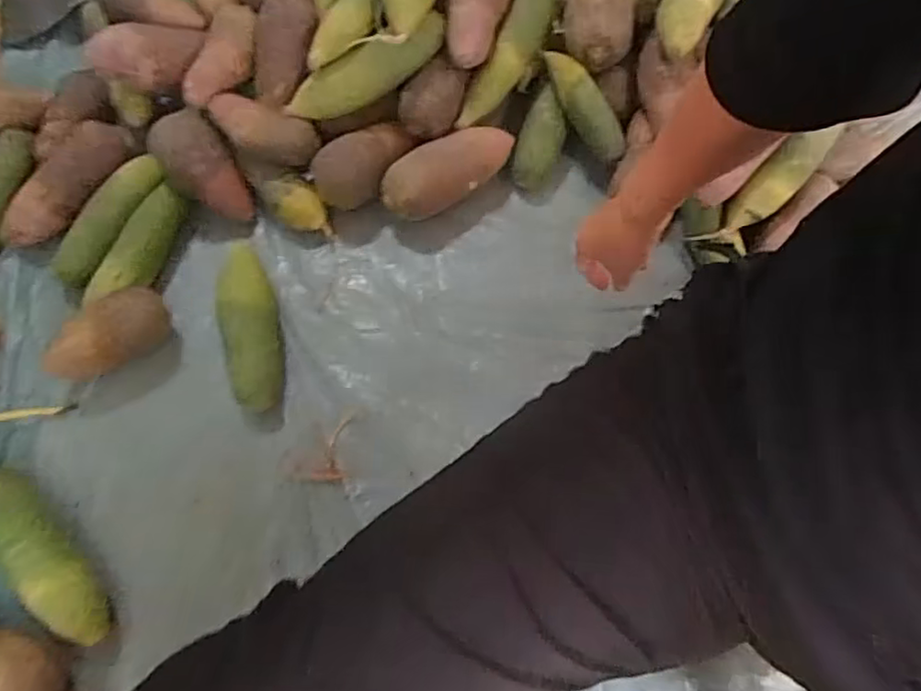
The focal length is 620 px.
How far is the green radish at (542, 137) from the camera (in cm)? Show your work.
Endpoints: (553, 90), (515, 185)
True span: about 12.7 cm
Span in pixels = sqrt((553 - 515)^2 + (185 - 90)^2) = 102 px
Distance from the camera = focal length * true span / span in pixels = 620 * 12.7 / 102 = 77.2 cm
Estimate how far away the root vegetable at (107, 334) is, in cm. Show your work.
Endpoints: (43, 367), (166, 305)
True span: about 15.1 cm
Span in pixels = sqrt((166 - 43)^2 + (367 - 305)^2) = 138 px
Distance from the camera = focal length * true span / span in pixels = 620 * 15.1 / 138 = 67.8 cm
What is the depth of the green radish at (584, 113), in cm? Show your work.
Endpoints: (548, 51), (617, 160)
True span: about 15.8 cm
Span in pixels = sqrt((617 - 548)^2 + (160 - 51)^2) = 129 px
Distance from the camera = focal length * true span / span in pixels = 620 * 15.8 / 129 = 75.9 cm
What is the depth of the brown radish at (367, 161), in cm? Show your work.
Endpoints: (392, 123), (328, 206)
True span: about 12.5 cm
Span in pixels = sqrt((392 - 328)^2 + (206 - 123)^2) = 105 px
Distance from the camera = focal length * true span / span in pixels = 620 * 12.5 / 105 = 73.8 cm
